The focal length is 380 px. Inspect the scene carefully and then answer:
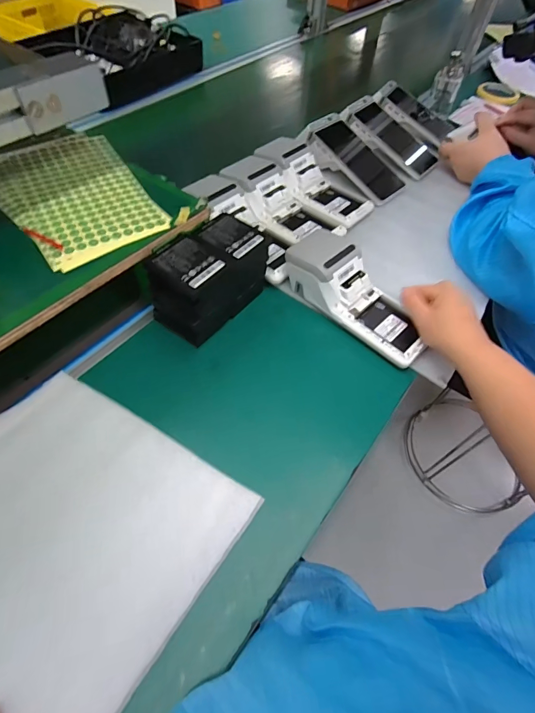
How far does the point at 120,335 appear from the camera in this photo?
462 millimetres

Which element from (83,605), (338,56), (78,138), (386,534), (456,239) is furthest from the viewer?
(338,56)

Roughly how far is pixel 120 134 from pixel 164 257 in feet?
1.609

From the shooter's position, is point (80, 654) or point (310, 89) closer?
point (80, 654)

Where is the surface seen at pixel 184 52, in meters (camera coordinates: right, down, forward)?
(-0.200, -0.734, 0.914)

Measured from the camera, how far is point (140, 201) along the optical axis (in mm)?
430

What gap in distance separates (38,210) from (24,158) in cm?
11.5

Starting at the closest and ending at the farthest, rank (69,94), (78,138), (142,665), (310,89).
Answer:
(142,665)
(69,94)
(78,138)
(310,89)

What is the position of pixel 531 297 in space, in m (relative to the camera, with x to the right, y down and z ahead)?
(0.344, -0.077, 0.494)

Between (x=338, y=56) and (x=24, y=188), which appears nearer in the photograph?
(x=24, y=188)

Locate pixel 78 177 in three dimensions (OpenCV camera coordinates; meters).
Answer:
(-0.225, -0.214, 0.452)

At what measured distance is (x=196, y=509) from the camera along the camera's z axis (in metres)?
0.349

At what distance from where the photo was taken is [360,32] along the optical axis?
4.557ft

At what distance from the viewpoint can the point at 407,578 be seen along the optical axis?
39.07 inches

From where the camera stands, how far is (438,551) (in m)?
1.020

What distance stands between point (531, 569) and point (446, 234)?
51.2cm

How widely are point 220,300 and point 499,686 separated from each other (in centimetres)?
37.0

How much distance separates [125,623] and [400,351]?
373 millimetres

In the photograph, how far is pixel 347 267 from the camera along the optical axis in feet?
1.546

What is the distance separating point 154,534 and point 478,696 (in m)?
0.262

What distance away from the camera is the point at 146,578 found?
0.321 metres

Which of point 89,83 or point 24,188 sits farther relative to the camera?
point 24,188

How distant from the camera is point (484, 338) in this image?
393 millimetres
